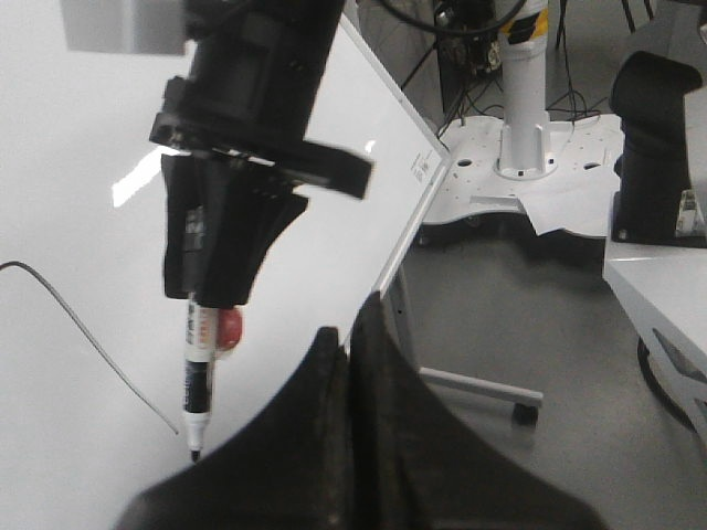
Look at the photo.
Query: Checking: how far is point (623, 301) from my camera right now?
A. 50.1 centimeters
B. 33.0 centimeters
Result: A. 50.1 centimeters
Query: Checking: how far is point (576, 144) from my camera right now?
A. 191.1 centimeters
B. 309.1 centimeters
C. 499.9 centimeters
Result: A. 191.1 centimeters
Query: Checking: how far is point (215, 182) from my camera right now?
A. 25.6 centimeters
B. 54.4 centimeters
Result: A. 25.6 centimeters
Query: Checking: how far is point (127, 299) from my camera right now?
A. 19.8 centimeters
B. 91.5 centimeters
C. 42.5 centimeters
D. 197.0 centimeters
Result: C. 42.5 centimeters
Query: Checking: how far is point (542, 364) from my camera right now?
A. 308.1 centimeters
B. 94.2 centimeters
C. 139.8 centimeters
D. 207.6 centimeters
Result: C. 139.8 centimeters
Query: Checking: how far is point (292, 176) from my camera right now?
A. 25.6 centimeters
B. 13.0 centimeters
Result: A. 25.6 centimeters
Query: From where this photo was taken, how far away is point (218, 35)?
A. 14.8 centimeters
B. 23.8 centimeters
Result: B. 23.8 centimeters
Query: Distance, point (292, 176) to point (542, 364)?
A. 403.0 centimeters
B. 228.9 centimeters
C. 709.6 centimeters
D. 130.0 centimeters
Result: D. 130.0 centimeters
